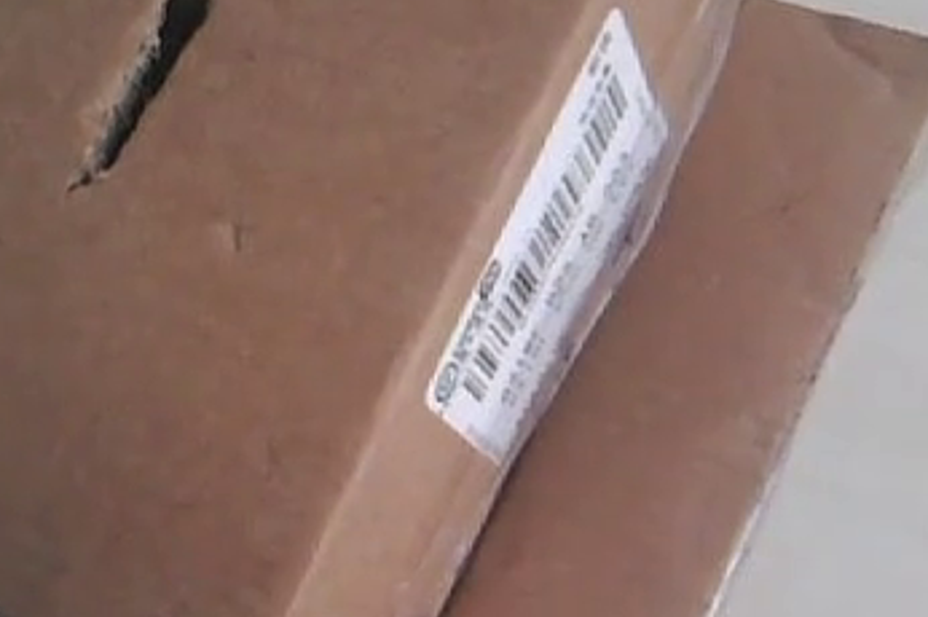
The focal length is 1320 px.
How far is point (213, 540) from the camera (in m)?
0.209
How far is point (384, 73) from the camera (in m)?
0.227
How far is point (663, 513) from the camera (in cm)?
30.3
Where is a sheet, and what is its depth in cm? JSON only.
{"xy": [712, 382], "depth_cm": 30.9}
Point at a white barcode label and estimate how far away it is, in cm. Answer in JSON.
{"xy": [548, 234], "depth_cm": 24.2}
